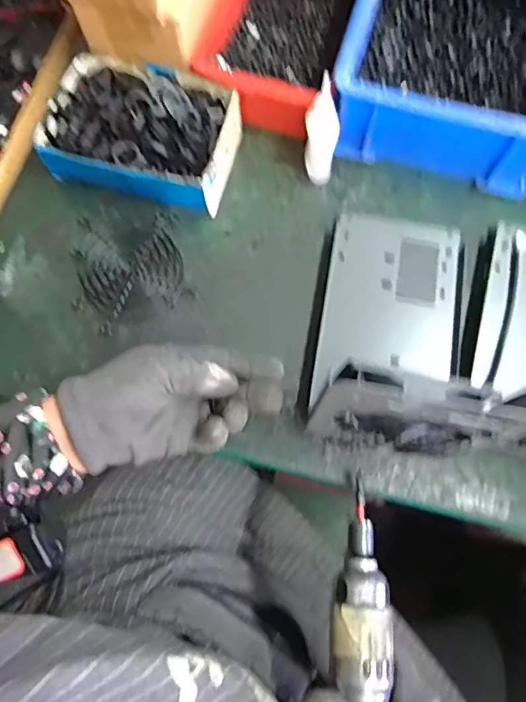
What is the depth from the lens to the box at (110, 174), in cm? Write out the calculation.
Edges: (37, 126), (231, 173)
Real size across the line of sight ≈ 18.1 cm
Size in the image = sqrt((231 - 37)^2 + (173 - 126)^2) = 200 px
Focal length ≈ 500 px
Distance from the camera = focal length * real size / size in the image = 500 * 18.1 / 200 = 45.2 cm
